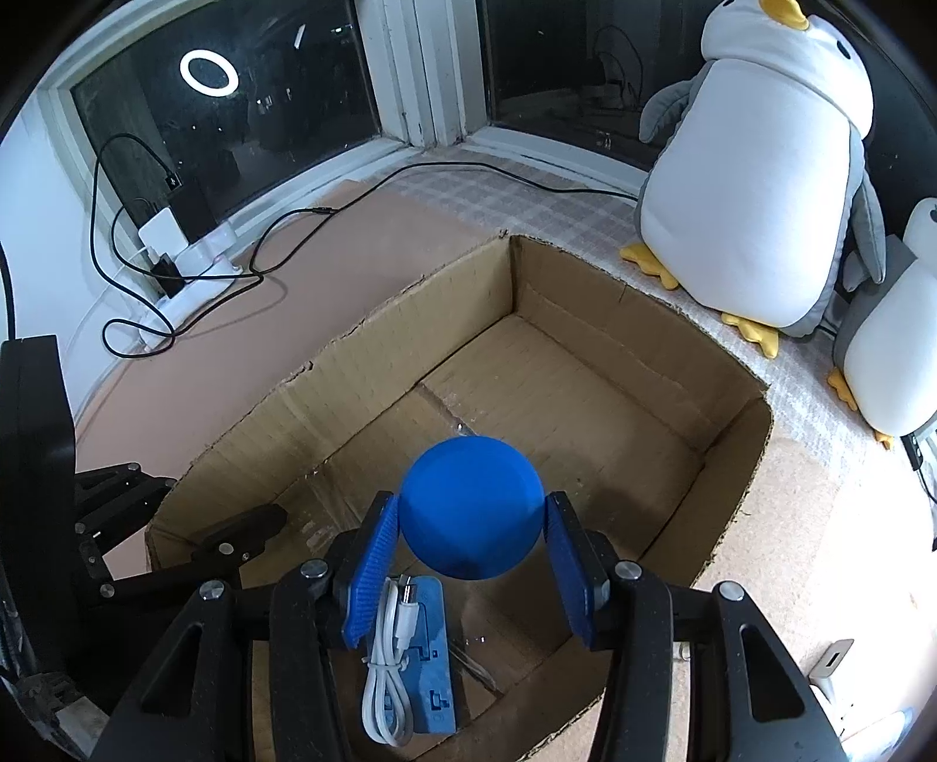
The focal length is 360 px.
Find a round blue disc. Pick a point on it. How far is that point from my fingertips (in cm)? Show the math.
Where the fingertips would meet: at (473, 506), depth ≈ 12.9 cm
Round blue disc: at (469, 496), depth ≈ 11.2 cm
Ahead = object depth − fingertip depth = 11.2 − 12.9 = -1.7 cm
Right of the fingertips ≈ -0.1 cm
Down from the fingertips ≈ -0.8 cm
Total distance = √(ahead² + right² + down²) = √((-1.7)² + (-0.1)² + (-0.8)²) = 1.9 cm
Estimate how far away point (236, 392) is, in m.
0.230
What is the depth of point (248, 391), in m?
0.229
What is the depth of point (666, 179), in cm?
19.6
